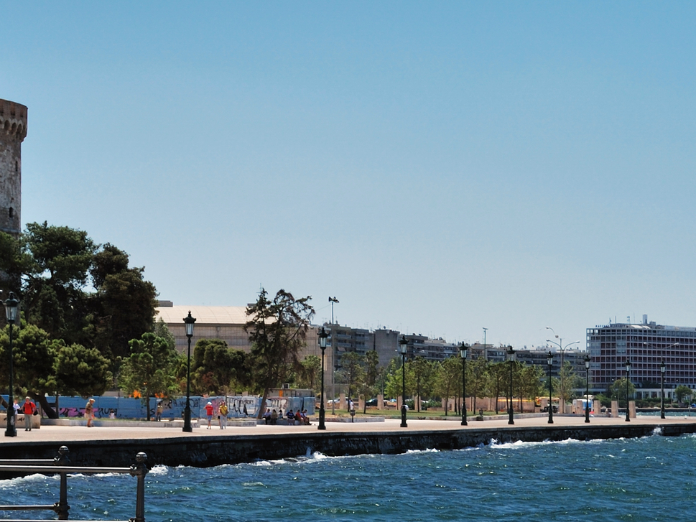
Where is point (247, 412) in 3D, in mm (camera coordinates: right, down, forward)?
(-5701, 8657, 78488)

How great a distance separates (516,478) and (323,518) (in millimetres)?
18964

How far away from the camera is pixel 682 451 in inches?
3015

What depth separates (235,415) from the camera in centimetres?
7746

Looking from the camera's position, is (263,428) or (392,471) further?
(263,428)

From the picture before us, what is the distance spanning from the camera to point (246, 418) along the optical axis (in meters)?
75.0

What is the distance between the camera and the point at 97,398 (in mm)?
73035

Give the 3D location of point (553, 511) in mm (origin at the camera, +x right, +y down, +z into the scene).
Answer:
(5536, 6763, 36506)

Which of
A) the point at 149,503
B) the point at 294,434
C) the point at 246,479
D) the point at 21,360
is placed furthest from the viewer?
the point at 21,360

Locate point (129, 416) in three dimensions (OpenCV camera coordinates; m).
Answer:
(-11.37, 8.13, 72.38)

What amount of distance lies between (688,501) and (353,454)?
20418 mm

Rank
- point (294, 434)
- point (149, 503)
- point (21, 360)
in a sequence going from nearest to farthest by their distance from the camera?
point (149, 503) → point (294, 434) → point (21, 360)

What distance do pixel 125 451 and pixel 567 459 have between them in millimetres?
26066

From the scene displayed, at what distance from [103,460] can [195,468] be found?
224 inches

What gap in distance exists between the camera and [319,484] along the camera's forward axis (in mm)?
42519

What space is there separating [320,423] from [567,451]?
15272 millimetres

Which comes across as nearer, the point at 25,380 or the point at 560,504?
the point at 560,504

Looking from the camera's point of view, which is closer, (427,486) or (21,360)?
(427,486)

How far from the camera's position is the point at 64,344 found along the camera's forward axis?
68.9 metres

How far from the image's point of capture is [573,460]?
63.0 meters

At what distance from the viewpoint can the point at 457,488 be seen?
4343cm

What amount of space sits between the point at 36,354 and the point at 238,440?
18368mm

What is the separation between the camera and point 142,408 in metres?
73.0
